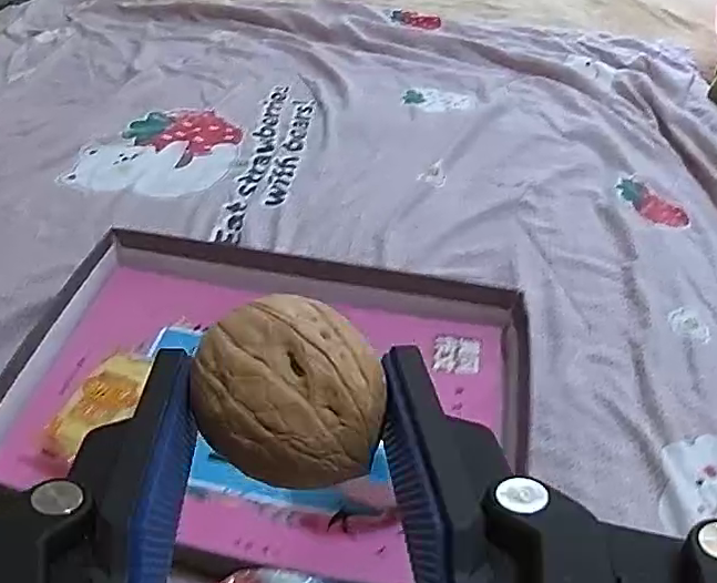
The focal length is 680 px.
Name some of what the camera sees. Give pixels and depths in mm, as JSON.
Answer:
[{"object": "yellow candy", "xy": [94, 405], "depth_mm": 363}, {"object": "pink tray", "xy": [33, 394], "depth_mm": 391}, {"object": "walnut", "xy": [288, 405], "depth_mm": 101}]

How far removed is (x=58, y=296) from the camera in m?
0.431

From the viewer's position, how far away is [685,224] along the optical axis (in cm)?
56.0

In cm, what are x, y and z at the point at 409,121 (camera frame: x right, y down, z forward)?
(5.3, -16.9, 66.9)

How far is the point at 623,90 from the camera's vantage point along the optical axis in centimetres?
74.5

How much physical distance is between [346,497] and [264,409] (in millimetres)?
278

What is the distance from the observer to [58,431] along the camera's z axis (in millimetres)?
348

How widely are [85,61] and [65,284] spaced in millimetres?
399

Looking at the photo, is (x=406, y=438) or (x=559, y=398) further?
(x=559, y=398)

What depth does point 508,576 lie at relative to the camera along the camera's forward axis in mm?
71

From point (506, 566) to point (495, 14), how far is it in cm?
104.2

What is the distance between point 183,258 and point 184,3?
1.821 feet

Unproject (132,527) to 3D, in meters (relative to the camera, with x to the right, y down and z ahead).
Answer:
(-0.025, 0.028, 0.072)

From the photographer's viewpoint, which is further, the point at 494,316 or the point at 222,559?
the point at 494,316

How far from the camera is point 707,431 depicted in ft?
1.294

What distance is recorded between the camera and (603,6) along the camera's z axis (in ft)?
3.536

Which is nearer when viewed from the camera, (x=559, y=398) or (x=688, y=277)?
(x=559, y=398)

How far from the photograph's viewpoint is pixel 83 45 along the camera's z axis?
30.31 inches
